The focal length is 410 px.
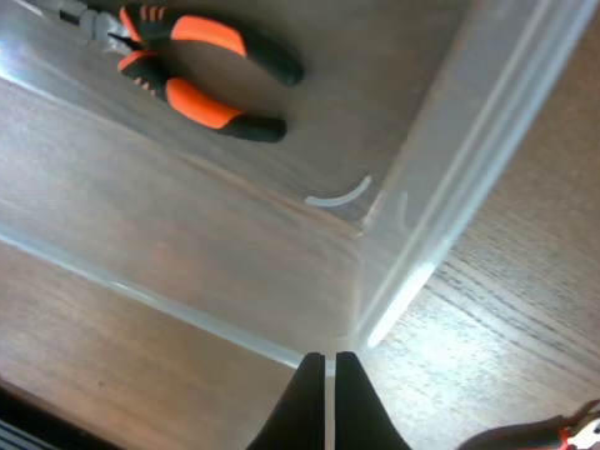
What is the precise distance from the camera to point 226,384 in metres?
0.32

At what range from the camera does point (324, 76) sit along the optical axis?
0.20 m

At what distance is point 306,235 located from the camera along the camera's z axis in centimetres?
24.6

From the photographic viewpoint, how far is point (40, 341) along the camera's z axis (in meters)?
0.36

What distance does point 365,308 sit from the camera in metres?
0.26

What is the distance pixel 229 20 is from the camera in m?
0.20

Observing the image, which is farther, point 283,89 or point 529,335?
point 529,335

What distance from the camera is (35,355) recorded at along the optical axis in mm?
366

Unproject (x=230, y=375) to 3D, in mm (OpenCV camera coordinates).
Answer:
(-53, 117, 317)

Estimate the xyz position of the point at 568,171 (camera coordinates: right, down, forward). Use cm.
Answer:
(13.4, -2.7, 19.3)

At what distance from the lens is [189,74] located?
0.724ft

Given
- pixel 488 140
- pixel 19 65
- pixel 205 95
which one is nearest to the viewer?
pixel 488 140

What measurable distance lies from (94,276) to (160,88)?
0.532 feet

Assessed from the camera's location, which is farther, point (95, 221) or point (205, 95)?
point (95, 221)

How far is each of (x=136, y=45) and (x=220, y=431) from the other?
305mm

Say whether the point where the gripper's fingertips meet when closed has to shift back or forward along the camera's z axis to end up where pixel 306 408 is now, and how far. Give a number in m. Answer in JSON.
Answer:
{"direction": "back", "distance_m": 0.028}

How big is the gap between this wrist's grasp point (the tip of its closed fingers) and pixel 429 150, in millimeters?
147

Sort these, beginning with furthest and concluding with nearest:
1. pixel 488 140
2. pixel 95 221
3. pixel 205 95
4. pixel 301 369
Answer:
pixel 95 221 > pixel 205 95 > pixel 488 140 > pixel 301 369

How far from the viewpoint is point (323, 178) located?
22.7 cm

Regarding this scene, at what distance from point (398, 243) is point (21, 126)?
244mm

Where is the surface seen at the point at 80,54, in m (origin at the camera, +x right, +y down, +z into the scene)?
(-0.122, -0.095, 0.231)

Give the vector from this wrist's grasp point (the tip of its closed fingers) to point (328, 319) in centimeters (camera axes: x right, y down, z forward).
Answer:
(1.4, 2.8, 17.5)

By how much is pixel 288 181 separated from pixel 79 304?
0.20 m

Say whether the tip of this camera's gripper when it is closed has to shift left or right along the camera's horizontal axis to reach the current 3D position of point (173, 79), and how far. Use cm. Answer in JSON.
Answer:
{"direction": "left", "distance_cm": 7.2}

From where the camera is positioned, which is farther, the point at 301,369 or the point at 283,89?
the point at 283,89

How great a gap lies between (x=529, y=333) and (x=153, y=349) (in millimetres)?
271

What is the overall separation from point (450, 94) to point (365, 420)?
17.3 centimetres
